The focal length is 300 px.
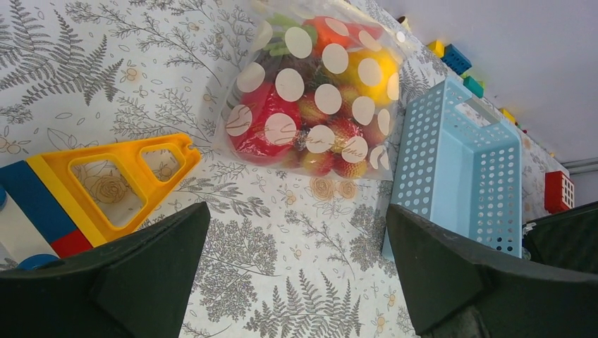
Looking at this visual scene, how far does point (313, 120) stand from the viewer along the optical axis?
0.944 ft

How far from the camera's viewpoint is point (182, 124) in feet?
1.074

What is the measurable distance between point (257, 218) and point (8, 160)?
0.227 metres

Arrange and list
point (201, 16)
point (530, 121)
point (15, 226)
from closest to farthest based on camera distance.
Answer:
point (15, 226), point (201, 16), point (530, 121)

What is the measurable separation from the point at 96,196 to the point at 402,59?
348mm

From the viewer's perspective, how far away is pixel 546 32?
0.532 metres

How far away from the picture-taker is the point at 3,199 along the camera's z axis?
20.8 centimetres

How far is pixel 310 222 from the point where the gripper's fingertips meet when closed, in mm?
237

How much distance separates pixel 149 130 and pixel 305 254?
8.81 inches

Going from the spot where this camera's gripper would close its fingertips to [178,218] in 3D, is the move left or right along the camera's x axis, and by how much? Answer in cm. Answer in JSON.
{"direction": "left", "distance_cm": 4.5}

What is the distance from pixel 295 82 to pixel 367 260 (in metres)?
0.263

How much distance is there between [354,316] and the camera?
0.385m

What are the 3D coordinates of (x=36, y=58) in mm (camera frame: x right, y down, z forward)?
(-241, -104, 274)

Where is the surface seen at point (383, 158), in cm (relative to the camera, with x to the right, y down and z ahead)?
(9.5, -1.6, 34.7)

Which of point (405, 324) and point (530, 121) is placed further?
point (530, 121)

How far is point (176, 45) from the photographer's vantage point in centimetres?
34.1

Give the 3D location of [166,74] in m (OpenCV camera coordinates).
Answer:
(-0.147, -0.106, 0.329)

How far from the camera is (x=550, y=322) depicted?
0.177 feet

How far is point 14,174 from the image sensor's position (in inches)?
8.56

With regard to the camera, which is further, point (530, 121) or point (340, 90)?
point (530, 121)

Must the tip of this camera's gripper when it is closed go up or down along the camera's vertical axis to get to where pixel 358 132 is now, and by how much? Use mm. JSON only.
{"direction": "up", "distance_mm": 59}

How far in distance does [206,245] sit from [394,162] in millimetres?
310

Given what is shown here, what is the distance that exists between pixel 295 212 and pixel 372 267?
5.51 inches

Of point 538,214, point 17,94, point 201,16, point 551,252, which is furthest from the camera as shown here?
point 538,214

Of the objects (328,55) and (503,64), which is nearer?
(328,55)

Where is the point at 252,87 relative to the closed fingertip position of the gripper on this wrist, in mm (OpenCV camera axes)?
(-42, -96, 126)

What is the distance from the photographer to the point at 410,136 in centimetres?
47.0
